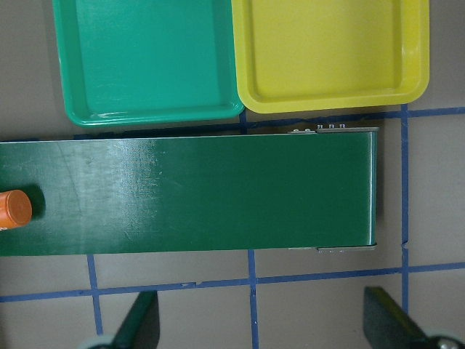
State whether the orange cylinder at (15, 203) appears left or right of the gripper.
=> left
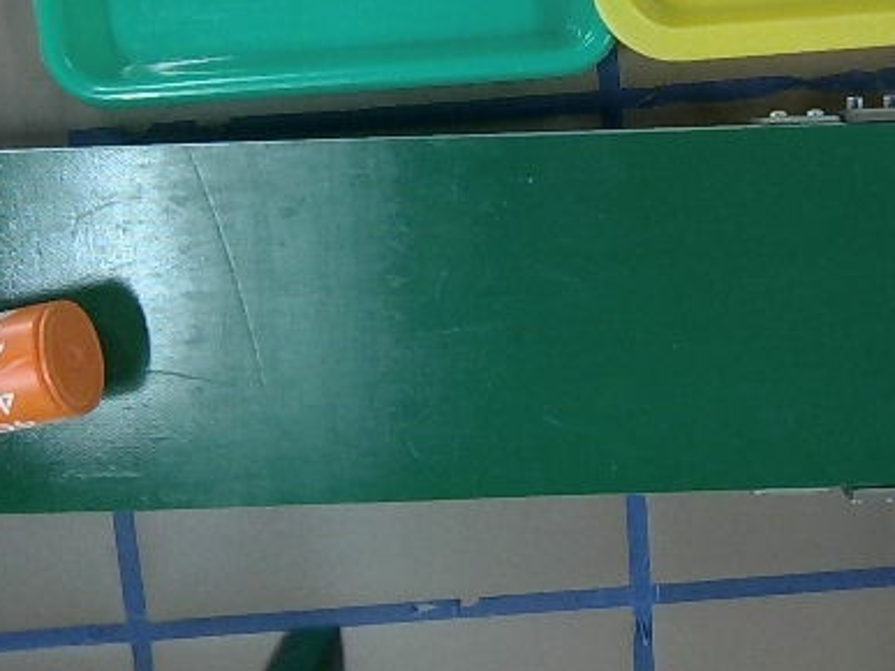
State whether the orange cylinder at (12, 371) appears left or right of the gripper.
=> left
